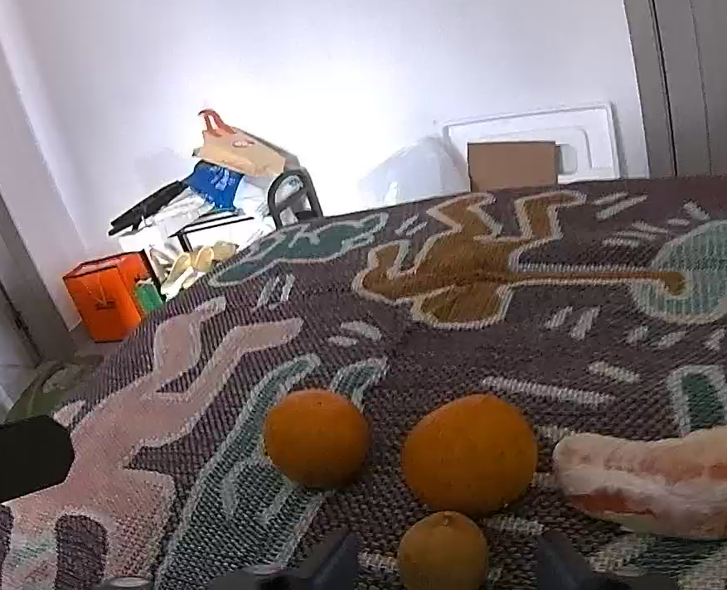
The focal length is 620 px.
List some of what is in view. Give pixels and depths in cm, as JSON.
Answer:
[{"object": "small dull kumquat", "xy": [442, 558], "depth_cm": 15.5}, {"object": "patterned woven tablecloth", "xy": [715, 280], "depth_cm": 26.0}, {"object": "peeled pomelo wedge", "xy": [683, 478], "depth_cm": 15.1}]

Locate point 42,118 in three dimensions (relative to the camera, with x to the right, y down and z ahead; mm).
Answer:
(-1334, -771, 2250)

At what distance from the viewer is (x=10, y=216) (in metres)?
2.361

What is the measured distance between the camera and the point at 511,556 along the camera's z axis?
16.9 centimetres

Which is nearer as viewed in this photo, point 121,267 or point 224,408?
point 224,408

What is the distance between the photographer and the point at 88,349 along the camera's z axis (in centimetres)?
256.6

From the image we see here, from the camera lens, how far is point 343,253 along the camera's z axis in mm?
429

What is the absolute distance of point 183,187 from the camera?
198.1 centimetres

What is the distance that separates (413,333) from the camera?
295 mm

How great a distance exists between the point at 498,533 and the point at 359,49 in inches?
65.41

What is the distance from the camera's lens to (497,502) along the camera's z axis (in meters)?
0.175

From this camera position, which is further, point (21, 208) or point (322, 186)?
point (21, 208)

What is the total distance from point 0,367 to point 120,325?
1.061 metres

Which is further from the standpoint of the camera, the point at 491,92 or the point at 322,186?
the point at 322,186

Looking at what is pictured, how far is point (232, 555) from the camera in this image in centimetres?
20.1

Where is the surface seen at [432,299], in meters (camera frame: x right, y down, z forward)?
(0.036, 0.002, 0.323)

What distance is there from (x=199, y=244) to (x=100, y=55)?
2.757 feet

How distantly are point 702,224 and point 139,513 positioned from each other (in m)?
0.319
